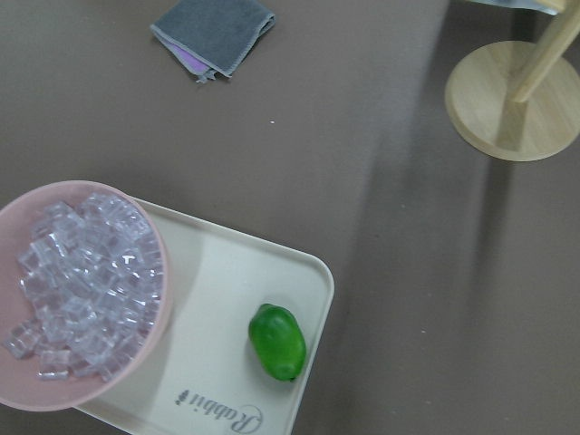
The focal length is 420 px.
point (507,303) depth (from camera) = 416 mm.
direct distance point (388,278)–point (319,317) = 82 mm.
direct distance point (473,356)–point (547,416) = 80 mm.
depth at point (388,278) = 436 mm.
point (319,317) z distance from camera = 429 mm.
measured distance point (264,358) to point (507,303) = 246 mm.
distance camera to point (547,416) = 384 mm.
